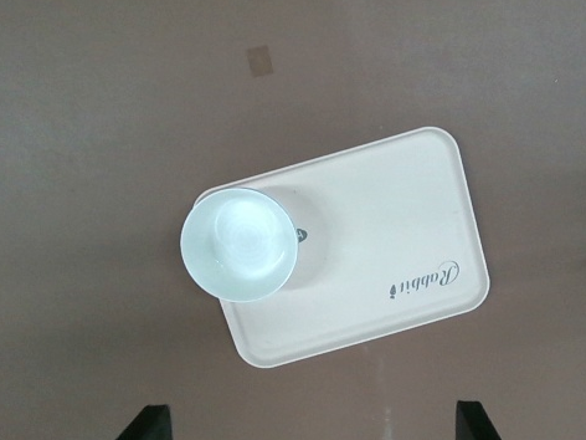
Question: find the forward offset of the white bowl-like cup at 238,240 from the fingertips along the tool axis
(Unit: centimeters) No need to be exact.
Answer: 37 centimeters.

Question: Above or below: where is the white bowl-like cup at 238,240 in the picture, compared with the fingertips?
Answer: Above.

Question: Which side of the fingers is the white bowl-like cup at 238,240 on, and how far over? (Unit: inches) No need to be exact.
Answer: 4 inches left.

